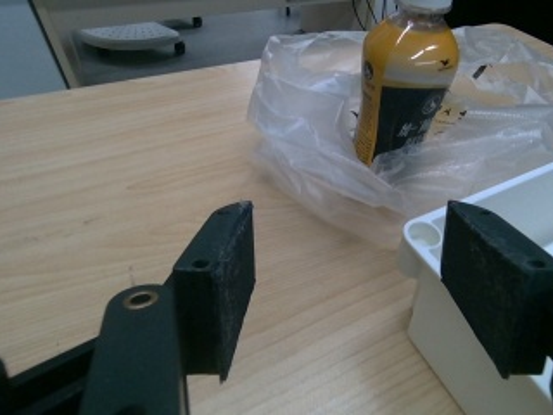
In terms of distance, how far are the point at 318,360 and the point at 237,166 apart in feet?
0.592

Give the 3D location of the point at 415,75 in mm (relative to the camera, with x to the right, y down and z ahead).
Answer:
(79, -75, 205)

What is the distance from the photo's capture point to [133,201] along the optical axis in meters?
0.299

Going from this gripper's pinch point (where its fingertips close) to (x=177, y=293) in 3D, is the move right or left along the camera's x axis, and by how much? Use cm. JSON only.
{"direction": "left", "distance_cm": 3.9}

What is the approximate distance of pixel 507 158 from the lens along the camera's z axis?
19.9 cm

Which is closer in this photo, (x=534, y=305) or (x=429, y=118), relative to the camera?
(x=534, y=305)

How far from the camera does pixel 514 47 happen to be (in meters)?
0.326

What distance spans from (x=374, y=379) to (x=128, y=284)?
0.161 meters

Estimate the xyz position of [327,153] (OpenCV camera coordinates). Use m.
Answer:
(0.029, -0.030, 0.206)

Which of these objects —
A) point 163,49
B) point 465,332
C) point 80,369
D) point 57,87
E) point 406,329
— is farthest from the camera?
point 163,49

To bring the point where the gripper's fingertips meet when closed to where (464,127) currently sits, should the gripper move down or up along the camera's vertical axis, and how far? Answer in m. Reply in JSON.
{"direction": "up", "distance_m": 0.054}

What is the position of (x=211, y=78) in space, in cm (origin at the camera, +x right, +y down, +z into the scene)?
(-7.4, -15.0, 44.1)

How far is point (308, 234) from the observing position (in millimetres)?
277

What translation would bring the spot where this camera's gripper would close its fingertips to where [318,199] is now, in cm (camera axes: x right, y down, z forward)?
(0.9, -1.2, 14.5)

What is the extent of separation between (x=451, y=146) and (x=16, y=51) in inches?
54.02

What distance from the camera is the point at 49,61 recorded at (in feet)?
4.009

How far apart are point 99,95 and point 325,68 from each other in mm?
242

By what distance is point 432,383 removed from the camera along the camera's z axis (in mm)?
200

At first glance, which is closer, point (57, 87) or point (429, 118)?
point (429, 118)

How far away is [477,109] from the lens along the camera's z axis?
211 millimetres

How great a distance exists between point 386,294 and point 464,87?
0.250 metres

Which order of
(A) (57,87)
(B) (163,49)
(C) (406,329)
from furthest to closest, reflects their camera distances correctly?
(B) (163,49), (A) (57,87), (C) (406,329)

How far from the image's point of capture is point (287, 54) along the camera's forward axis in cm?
29.3

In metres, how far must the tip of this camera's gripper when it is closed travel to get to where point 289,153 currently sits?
0.121

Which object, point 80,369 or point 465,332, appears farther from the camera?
point 465,332

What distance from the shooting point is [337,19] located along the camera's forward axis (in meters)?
1.693

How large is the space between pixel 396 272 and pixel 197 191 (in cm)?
16.6
